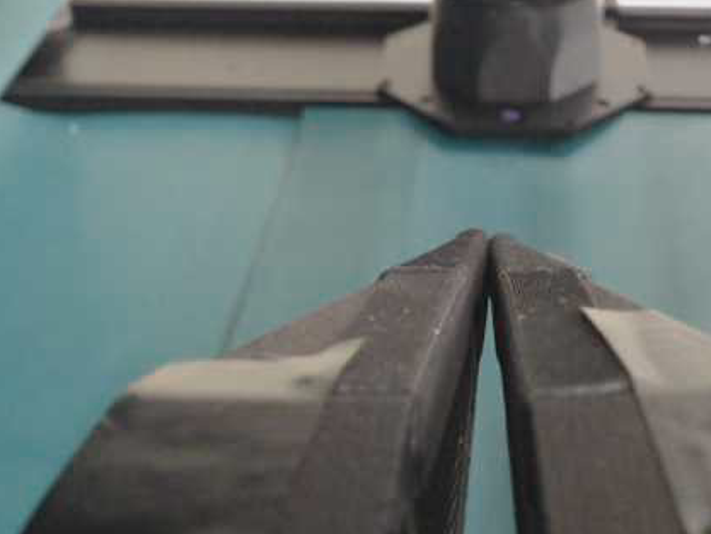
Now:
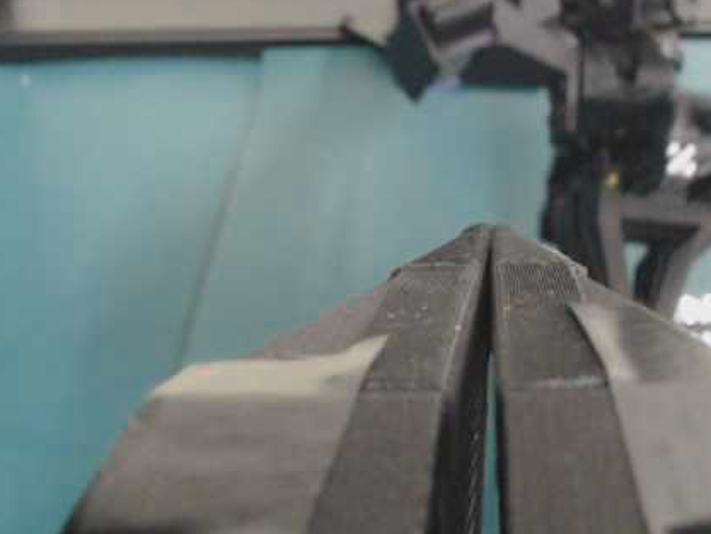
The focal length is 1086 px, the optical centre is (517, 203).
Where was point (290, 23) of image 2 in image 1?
[329, 87]
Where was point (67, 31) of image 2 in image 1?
[117, 86]
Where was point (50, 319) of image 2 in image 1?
[88, 345]
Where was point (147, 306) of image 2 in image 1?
[182, 336]
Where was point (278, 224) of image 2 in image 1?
[312, 267]
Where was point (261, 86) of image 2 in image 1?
[300, 141]
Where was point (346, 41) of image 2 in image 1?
[384, 104]
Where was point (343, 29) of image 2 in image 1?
[381, 93]
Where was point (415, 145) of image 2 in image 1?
[445, 201]
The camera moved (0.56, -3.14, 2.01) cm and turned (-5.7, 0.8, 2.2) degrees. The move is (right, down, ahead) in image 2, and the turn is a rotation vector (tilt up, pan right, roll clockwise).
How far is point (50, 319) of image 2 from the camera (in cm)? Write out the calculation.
In image 1: (88, 345)
Lens distortion: small
Without the rotation = (88, 345) rotated by (5.7, -0.8, -2.2) degrees = (78, 253)
Shift in y = 253 - 319 = -66 px
Pixels from centre = 253 - 203 = 50 px
Depth = (focal length × move down - pixels from centre × move ahead) / shift = (1086 × (-3.14) - 50 × 2.01) / (-66) = (-3410.04 - 100.5) / (-66) = -3510.54 / (-66) = 53.2 cm
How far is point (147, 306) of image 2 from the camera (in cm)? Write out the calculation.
In image 1: (182, 336)
Lens distortion: small
Without the rotation = (182, 336) rotated by (5.7, -0.8, -2.2) degrees = (171, 241)
Shift in y = 241 - 306 = -65 px
Pixels from centre = 241 - 203 = 38 px
Depth = (focal length × move down - pixels from centre × move ahead) / shift = (1086 × (-3.14) - 38 × 2.01) / (-65) = (-3410.04 - 76.38) / (-65) = -3486.42 / (-65) = 53.6 cm
